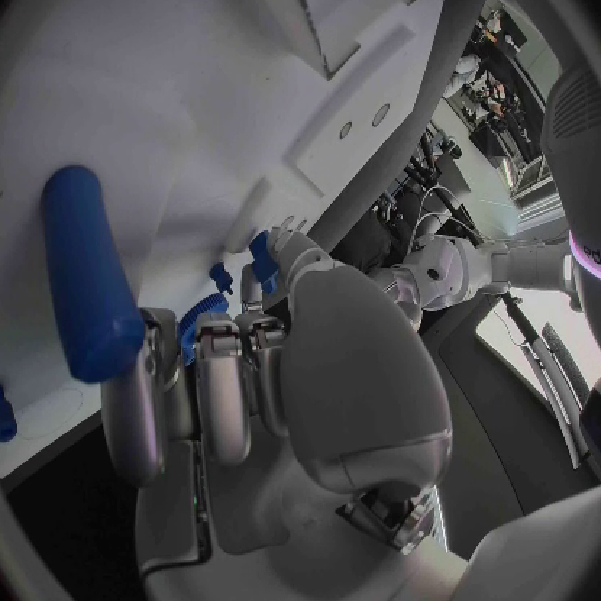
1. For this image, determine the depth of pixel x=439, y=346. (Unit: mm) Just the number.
2215
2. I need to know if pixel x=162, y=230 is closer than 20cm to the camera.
Yes.
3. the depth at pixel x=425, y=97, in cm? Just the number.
20.1
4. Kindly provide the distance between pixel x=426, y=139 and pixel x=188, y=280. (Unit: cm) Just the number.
86.6
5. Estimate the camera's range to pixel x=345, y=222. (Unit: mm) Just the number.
501
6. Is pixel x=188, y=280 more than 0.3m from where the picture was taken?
No.
